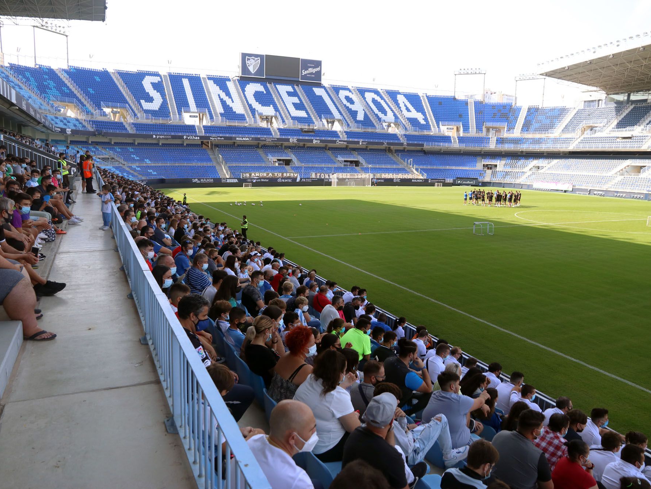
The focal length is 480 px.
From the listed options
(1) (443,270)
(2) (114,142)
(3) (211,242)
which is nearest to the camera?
(3) (211,242)

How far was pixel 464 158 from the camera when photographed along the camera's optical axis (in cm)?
7980

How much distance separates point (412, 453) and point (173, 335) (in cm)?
273

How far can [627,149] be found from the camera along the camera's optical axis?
212 feet

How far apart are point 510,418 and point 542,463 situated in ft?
3.48

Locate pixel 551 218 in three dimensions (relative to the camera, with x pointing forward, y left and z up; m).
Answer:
(35.51, -16.42, 1.92)

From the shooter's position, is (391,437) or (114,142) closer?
(391,437)

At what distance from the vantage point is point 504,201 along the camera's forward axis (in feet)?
146

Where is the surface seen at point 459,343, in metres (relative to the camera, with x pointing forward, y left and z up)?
(11.63, -3.19, -2.36)

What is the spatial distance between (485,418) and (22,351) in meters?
5.71

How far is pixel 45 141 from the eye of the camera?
5156 centimetres

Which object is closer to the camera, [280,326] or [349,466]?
[349,466]

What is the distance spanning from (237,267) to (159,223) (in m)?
4.27

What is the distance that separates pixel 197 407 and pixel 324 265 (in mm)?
16337

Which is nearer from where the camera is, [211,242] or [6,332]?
[6,332]

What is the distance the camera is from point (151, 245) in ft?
30.6

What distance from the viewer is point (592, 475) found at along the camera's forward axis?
522 centimetres

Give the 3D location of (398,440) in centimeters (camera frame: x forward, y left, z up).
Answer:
(477, -72, -193)

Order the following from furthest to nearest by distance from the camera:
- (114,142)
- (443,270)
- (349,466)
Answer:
(114,142) > (443,270) > (349,466)

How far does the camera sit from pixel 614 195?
5929 centimetres

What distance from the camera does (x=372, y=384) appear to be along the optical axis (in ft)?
19.0

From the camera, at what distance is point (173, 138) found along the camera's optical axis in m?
63.6

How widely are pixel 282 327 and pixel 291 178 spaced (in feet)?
191
